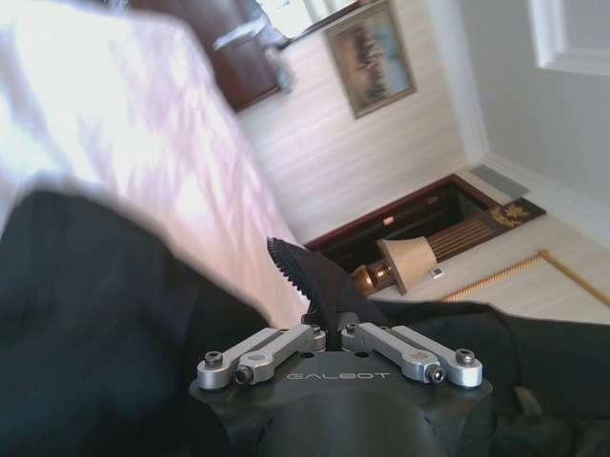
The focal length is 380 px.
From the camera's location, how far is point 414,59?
334.4 cm

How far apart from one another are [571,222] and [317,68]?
2335mm

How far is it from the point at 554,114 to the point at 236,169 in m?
2.574

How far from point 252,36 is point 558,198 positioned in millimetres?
2613

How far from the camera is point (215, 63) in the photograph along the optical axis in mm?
2680

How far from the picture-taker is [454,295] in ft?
8.449

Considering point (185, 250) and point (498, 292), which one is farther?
point (498, 292)

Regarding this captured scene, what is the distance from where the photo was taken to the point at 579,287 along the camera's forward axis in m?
2.233

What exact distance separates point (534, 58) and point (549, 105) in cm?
34.1

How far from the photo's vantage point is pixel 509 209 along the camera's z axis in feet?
9.938

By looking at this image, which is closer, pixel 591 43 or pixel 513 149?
pixel 591 43

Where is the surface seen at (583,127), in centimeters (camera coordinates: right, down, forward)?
(180.1, -69.3, 242.6)

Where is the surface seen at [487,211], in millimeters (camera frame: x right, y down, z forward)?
(1508, -180, 3131)

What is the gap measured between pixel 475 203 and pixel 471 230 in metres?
0.517

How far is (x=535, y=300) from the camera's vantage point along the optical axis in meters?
2.295

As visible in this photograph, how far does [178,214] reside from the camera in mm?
537

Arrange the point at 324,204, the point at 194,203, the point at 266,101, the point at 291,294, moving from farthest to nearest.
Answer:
the point at 324,204 → the point at 266,101 → the point at 291,294 → the point at 194,203

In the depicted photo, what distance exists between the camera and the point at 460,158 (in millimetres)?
3854

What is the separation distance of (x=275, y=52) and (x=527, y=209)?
2.307m

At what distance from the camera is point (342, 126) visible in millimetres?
3538

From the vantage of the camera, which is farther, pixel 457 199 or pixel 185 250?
pixel 457 199

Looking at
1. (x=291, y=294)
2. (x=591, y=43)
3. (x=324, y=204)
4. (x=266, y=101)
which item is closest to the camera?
(x=291, y=294)

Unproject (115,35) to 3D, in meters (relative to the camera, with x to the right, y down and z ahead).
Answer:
(-0.316, -0.327, 0.616)
